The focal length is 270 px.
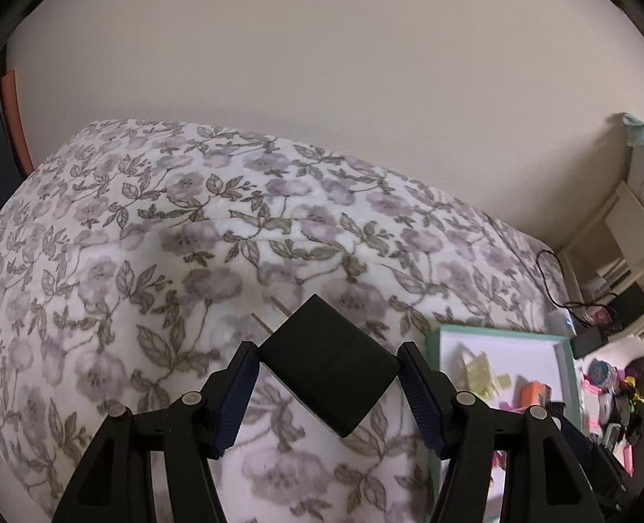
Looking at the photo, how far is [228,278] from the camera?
280 millimetres

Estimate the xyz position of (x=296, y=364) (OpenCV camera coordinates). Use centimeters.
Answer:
(-1.0, 4.1, 10.0)

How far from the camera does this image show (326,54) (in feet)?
1.170

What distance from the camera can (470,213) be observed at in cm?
45.5

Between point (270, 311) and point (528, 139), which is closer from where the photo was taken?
point (270, 311)

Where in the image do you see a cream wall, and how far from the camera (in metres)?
(327,88), 0.405 metres

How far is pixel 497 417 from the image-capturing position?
0.062 meters

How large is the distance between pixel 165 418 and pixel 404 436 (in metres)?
0.235

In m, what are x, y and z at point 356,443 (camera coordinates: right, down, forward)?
(0.031, 0.167, 0.204)

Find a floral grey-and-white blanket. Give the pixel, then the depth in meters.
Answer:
(162, 223), 0.309 meters

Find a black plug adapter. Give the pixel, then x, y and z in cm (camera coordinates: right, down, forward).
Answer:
(329, 367), at (0.3, 4.2, 10.1)

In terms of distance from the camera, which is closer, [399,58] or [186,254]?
[186,254]

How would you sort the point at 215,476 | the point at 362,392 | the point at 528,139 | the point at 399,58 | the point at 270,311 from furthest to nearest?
1. the point at 528,139
2. the point at 399,58
3. the point at 270,311
4. the point at 215,476
5. the point at 362,392

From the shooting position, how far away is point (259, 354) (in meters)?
0.104

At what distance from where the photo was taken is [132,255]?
0.269 metres

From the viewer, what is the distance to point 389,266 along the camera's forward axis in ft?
1.085

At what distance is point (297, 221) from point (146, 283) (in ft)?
0.653

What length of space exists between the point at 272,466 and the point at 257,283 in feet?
0.616

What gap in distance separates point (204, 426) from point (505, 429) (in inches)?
3.68

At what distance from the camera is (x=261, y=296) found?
0.908 feet
